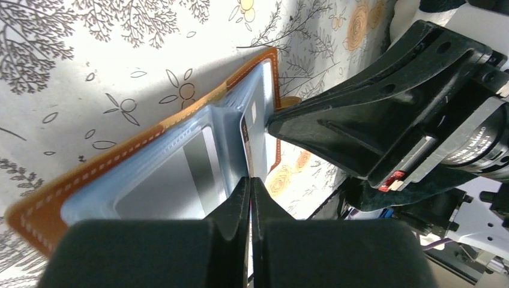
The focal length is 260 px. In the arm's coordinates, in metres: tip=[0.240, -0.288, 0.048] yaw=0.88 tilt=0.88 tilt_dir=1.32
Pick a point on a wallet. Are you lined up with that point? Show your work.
Wallet: pixel (167, 175)
Where the gripper would land, going straight down: (244, 174)
Offset right in the image ≈ -0.045 m
Offset up in the image ≈ 0.022 m
Image right, in the arm's axes = (cos(yaw), sin(yaw)) = (cos(0.88), sin(0.88)) = (0.637, 0.771)
Image up, in the arm's axes = (-sin(yaw), cos(yaw)) = (-0.771, 0.637)
Move = offset right * image right + offset up * image up = -0.045 * (0.637, 0.771) + 0.022 * (-0.771, 0.637) = (-0.046, -0.021) m
New position = tip + move = (0.240, -0.288) + (-0.046, -0.021) = (0.194, -0.309) m
Length of the move = sqrt((-0.046)^2 + (-0.021)^2) = 0.051 m
Lined up (within 0.02 m)? 0.051 >= 0.02, so no
